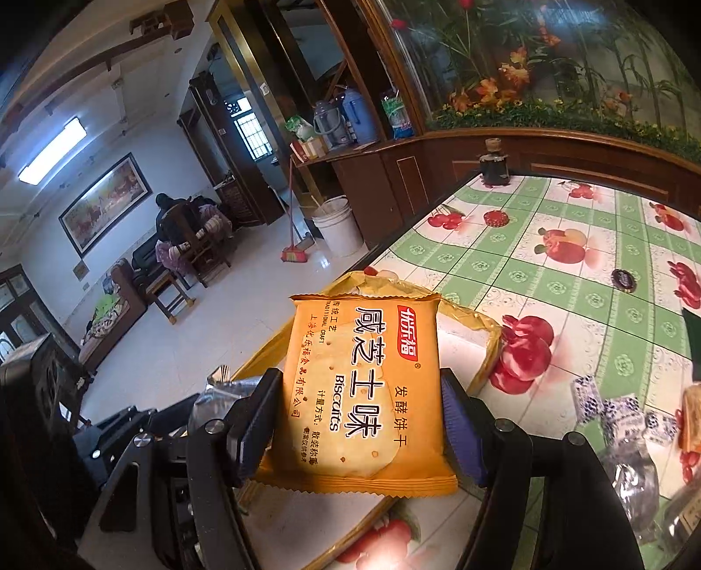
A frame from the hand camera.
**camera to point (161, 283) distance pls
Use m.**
Around 2.405 metres.

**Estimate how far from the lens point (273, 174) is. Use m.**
Around 3.482 metres.

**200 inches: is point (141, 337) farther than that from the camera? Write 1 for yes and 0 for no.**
0

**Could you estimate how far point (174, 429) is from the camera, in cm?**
Around 14.8 centimetres.

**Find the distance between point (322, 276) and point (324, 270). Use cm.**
Around 7.0 centimetres.

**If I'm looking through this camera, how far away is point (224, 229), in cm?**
Around 295.8 centimetres.

